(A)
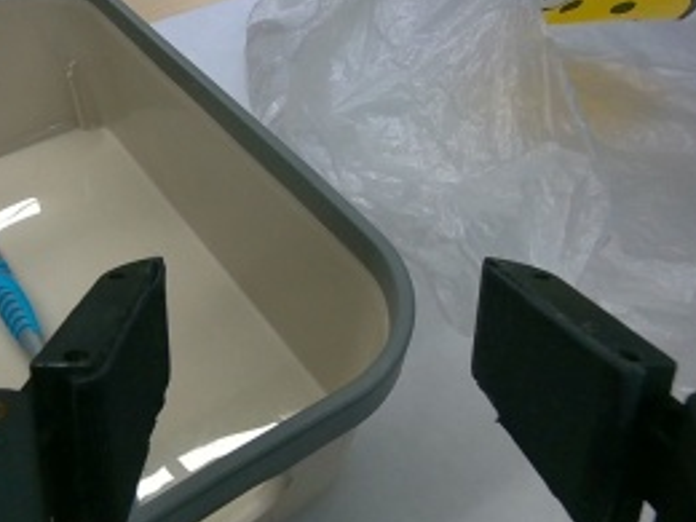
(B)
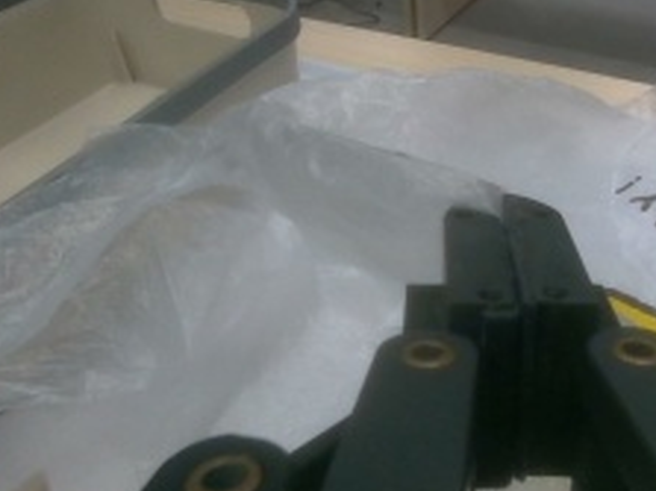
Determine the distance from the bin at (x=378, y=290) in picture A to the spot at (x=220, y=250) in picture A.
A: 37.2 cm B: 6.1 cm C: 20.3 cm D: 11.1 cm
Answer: D
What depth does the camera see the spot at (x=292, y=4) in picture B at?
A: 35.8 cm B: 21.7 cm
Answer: A
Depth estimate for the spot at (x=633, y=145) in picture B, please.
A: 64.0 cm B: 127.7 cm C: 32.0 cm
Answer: C
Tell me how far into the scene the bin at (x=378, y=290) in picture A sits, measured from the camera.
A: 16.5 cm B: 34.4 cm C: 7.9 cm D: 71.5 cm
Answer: A
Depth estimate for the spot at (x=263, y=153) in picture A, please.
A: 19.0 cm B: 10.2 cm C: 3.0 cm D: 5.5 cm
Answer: A
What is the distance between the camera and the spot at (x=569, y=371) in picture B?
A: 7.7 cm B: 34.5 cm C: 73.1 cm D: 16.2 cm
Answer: A
